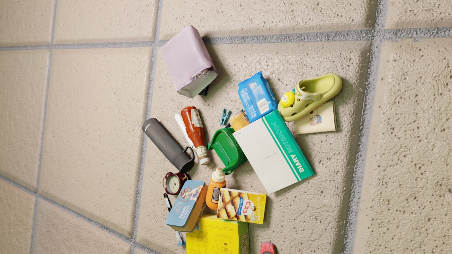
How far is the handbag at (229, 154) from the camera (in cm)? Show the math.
Edge pixels: (216, 131), (239, 166)
True size parallel to the image plane ~ 13.3 cm
Size in the image = sqrt((239 - 216)**2 + (166 - 131)**2) = 42 px
Focal length ~ 320 px
Distance from the camera = focal length * true size / size in the image = 320 * 13.3 / 42 = 101.3 cm
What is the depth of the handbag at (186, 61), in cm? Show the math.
Edge pixels: (175, 36), (201, 91)
True size parallel to the image plane ~ 20.5 cm
Size in the image = sqrt((201 - 175)**2 + (91 - 36)**2) = 61 px
Distance from the camera = focal length * true size / size in the image = 320 * 20.5 / 61 = 107.5 cm
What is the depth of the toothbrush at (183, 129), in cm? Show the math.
Edge pixels: (179, 113), (207, 164)
True size parallel to the image plane ~ 20.5 cm
Size in the image = sqrt((207 - 179)**2 + (164 - 113)**2) = 58 px
Distance from the camera = focal length * true size / size in the image = 320 * 20.5 / 58 = 113.1 cm
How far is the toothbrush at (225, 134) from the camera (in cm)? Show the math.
Edge pixels: (242, 109), (242, 153)
True size parallel to the image plane ~ 14.4 cm
Size in the image = 153 - 109 = 44 px
Distance from the camera = focal length * true size / size in the image = 320 * 14.4 / 44 = 104.7 cm
